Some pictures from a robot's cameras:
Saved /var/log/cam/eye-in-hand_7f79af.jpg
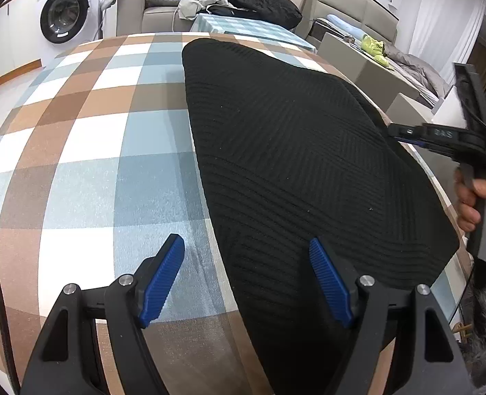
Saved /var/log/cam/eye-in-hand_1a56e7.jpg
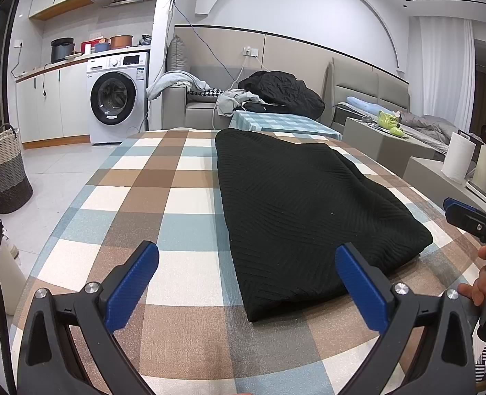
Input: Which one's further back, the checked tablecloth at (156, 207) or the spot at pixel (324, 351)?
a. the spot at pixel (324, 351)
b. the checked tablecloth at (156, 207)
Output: b
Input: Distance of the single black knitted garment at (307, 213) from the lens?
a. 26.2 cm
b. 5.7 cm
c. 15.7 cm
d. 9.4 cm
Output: a
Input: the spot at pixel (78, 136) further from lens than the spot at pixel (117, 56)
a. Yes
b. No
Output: a
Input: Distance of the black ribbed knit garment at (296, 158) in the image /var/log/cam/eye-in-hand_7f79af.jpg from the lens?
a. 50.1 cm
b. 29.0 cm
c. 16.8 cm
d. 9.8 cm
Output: c
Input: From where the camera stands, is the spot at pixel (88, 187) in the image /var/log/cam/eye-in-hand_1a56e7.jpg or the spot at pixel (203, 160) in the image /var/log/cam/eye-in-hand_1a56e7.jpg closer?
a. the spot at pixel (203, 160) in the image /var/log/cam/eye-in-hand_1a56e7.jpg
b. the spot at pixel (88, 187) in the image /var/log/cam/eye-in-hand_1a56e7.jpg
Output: b
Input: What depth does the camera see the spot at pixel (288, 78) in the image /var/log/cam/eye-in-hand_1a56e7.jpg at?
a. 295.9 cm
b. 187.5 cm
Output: b
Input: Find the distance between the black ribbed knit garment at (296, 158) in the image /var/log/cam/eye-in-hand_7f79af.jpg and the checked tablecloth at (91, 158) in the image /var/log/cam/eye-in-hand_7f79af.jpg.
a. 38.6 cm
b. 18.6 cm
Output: b
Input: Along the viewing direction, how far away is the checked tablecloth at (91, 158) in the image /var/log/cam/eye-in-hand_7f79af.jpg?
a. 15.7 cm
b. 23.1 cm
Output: a
